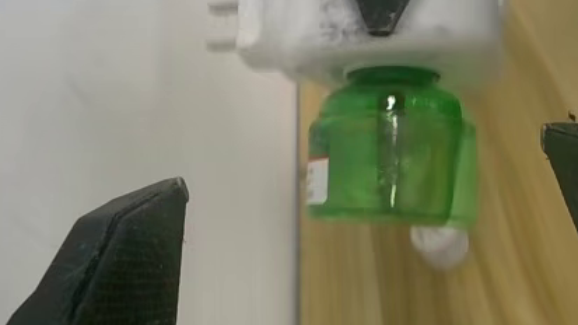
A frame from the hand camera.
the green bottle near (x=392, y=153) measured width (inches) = 1.3
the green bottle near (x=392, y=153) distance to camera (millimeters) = 109
